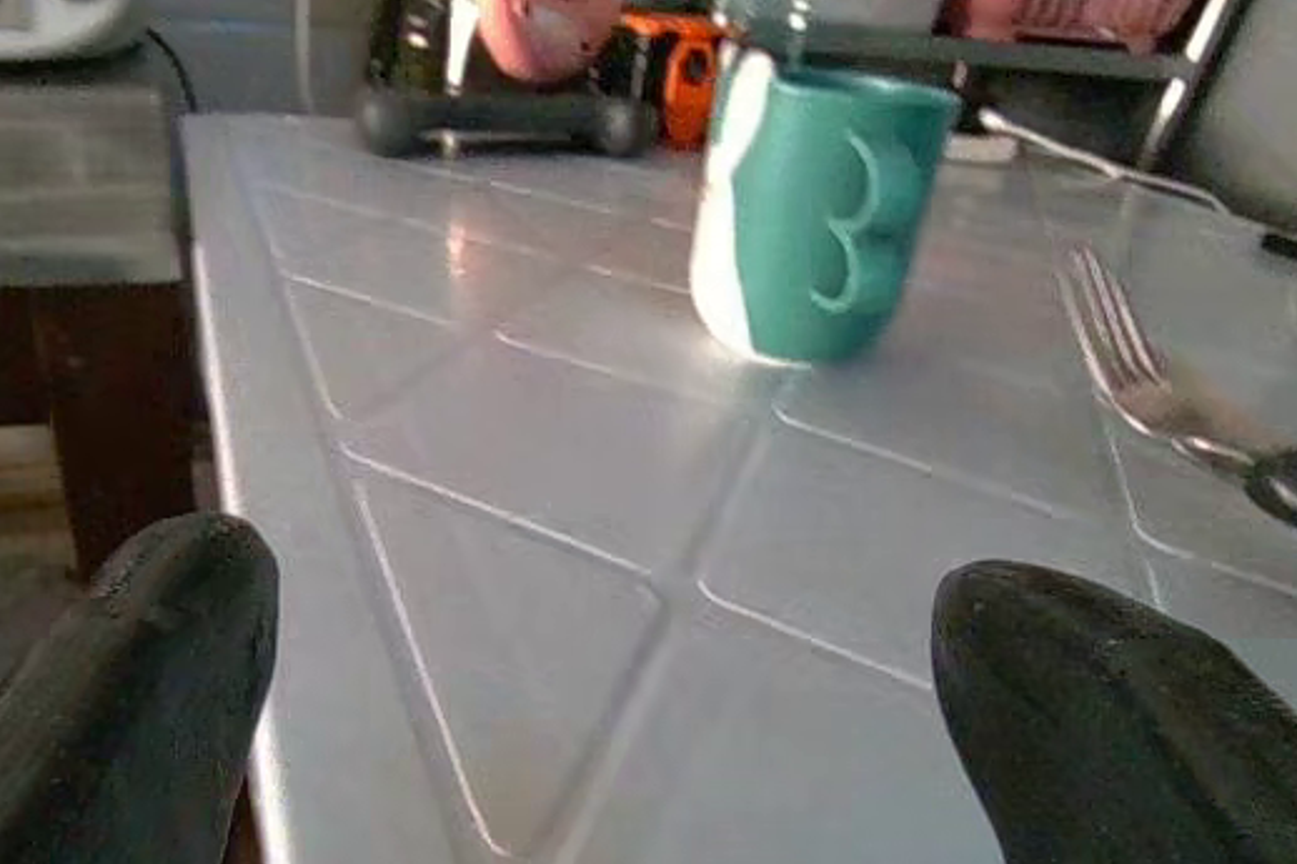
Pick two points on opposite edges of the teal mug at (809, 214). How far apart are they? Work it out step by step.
Actual size ≈ 7.1 cm
Edges: (705, 192), (916, 237)
Size in pixels = √((916 - 705)² + (237 - 192)²) = 216 px
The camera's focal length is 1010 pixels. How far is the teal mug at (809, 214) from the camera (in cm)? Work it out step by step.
Depth = focal length × actual size / size in pixels = 1010 × 7.1 / 216 = 33.2 cm
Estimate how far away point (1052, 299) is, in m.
0.47
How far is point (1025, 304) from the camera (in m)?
0.47
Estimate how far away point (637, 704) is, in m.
0.20
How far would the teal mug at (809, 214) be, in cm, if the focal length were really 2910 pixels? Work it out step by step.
Depth = focal length × actual size / size in pixels = 2910 × 7.1 / 216 = 95.7 cm
